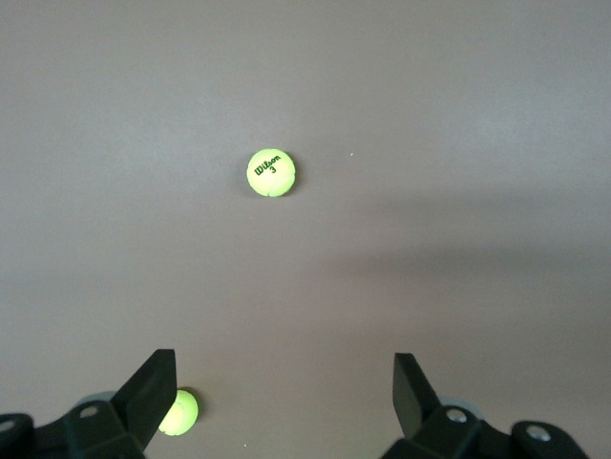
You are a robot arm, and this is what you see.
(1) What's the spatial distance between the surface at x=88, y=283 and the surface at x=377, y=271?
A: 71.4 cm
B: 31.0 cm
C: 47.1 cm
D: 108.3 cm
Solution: C
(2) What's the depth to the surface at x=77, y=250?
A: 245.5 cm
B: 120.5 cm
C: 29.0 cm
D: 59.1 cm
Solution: D
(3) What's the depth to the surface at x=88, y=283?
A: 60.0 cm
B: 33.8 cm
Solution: A
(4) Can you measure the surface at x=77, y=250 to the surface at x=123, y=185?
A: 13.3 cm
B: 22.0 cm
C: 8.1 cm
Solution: A
